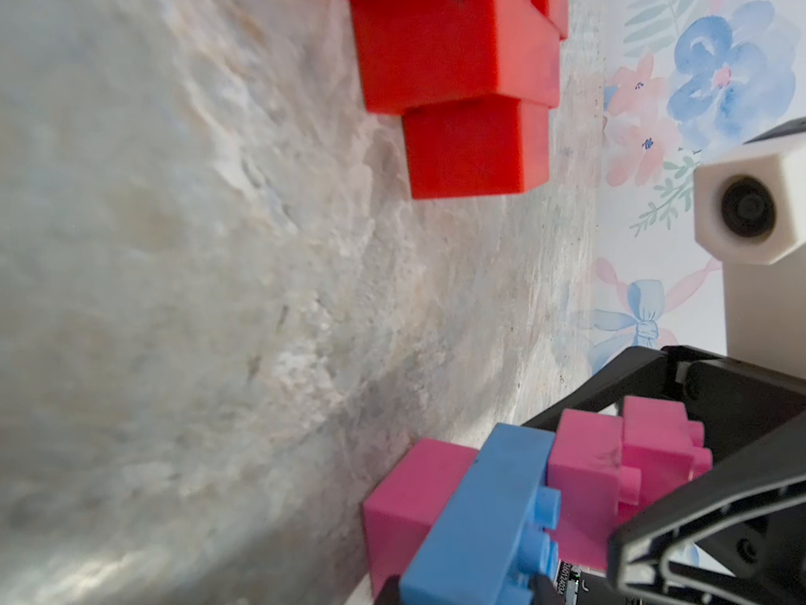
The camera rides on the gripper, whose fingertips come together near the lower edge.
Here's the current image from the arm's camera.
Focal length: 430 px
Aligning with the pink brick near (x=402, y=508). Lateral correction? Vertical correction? left 0.015 metres / up 0.012 metres
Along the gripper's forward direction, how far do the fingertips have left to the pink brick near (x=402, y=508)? roughly 0.011 metres
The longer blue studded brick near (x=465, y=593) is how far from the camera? roughly 0.077 metres
